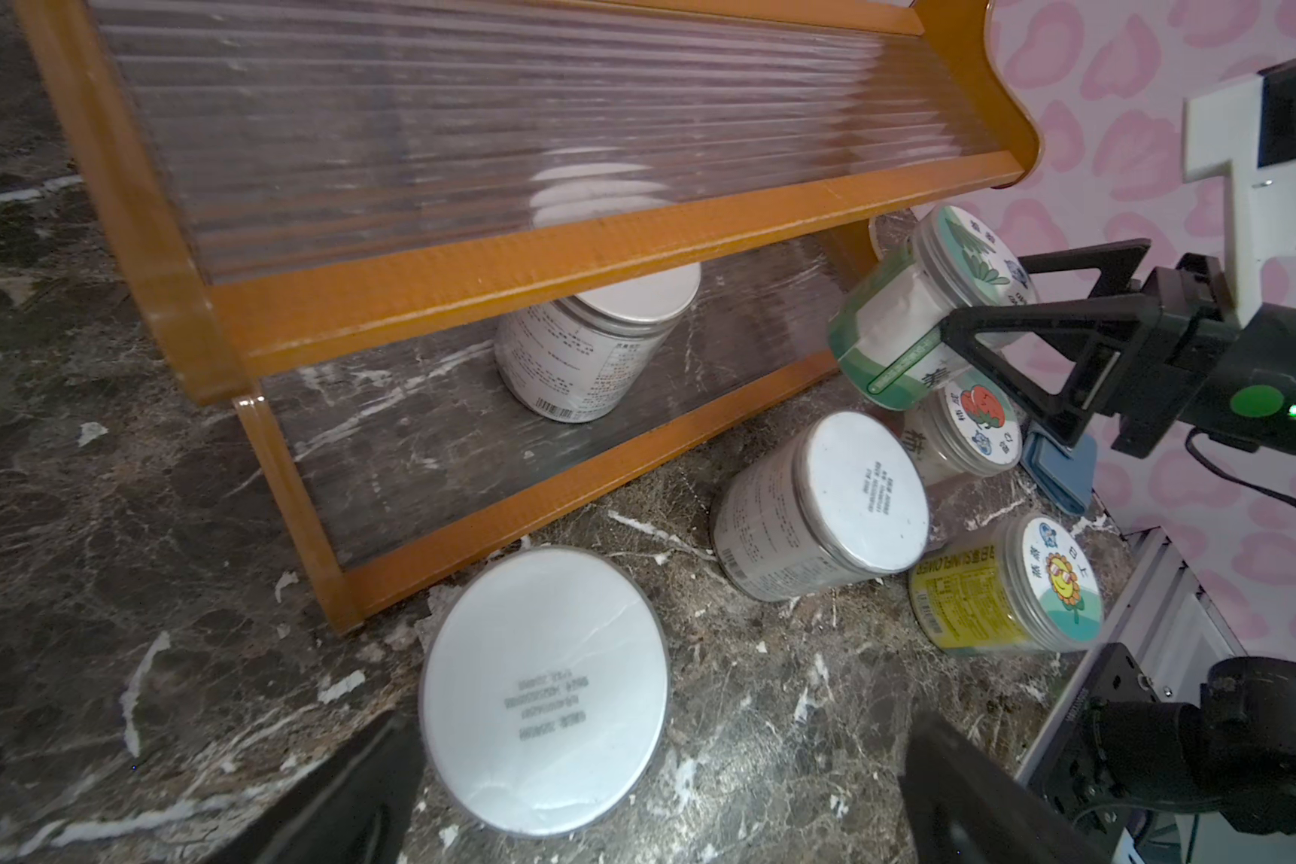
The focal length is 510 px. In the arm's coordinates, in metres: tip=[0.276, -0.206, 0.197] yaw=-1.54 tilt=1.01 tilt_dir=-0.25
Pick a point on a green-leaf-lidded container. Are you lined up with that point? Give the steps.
Green-leaf-lidded container: pixel (920, 314)
Where the gripper would land, going straight down: (553, 736)
Offset right in the image ≈ 0.179 m
Offset up in the image ≈ 0.194 m
Image right, in the arm's axes = (cos(yaw), sin(yaw)) = (cos(-1.54), sin(-1.54)) = (0.031, -1.000)
Image up, in the arm's axes = (-sin(yaw), cos(yaw)) = (1.000, 0.031)
Move = offset right × image right + offset up × image up = 0.179 × (0.031, -1.000) + 0.194 × (1.000, 0.031) = (0.200, -0.173) m
Target = tip + move = (0.276, -0.206) + (0.200, -0.173) = (0.476, -0.379) m
Distance to move = √(0.200² + (-0.173)²) = 0.264 m
Lined up (within 0.02 m)? 0.264 ≥ 0.02, so no
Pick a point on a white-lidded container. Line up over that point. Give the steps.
White-lidded container: pixel (834, 509)
Where the gripper would land, going straight down: (553, 736)
Offset right in the image ≈ 0.131 m
Offset up in the image ≈ 0.092 m
Image right, in the arm's axes = (cos(yaw), sin(yaw)) = (cos(-1.54), sin(-1.54)) = (0.031, -1.000)
Image up, in the arm's axes = (-sin(yaw), cos(yaw)) = (1.000, 0.031)
Move = offset right × image right + offset up × image up = 0.131 × (0.031, -1.000) + 0.092 × (1.000, 0.031) = (0.096, -0.128) m
Target = tip + move = (0.276, -0.206) + (0.096, -0.128) = (0.372, -0.334) m
Distance to move = √(0.096² + (-0.128)²) = 0.160 m
Lined up before moving (within 0.02 m)? 0.160 ≥ 0.02, so no
